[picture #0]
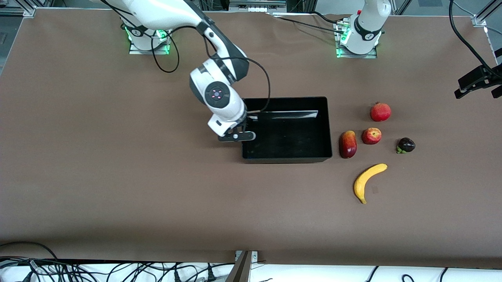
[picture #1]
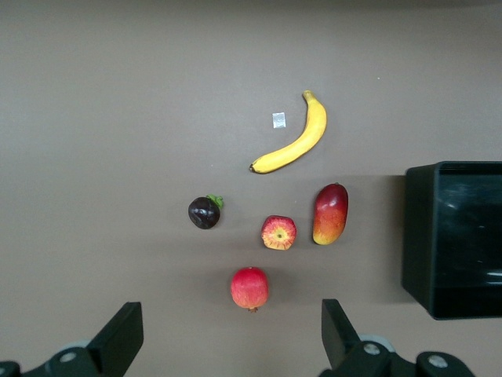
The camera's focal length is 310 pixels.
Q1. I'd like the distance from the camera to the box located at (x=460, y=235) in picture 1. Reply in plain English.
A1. The box located at (x=460, y=235) in picture 1 lies at roughly 617 mm from the camera.

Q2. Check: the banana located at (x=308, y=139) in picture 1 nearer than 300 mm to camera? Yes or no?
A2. no

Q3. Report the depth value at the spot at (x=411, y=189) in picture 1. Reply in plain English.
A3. The depth of the spot at (x=411, y=189) in picture 1 is 568 mm.

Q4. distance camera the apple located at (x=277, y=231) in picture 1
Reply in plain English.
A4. Relative to the camera, the apple located at (x=277, y=231) in picture 1 sits at a depth of 564 mm.

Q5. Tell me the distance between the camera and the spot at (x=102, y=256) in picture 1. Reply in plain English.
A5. From the lens, the spot at (x=102, y=256) in picture 1 is about 629 mm away.

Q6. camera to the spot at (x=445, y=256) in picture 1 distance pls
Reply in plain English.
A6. The range from the camera to the spot at (x=445, y=256) in picture 1 is 622 mm.

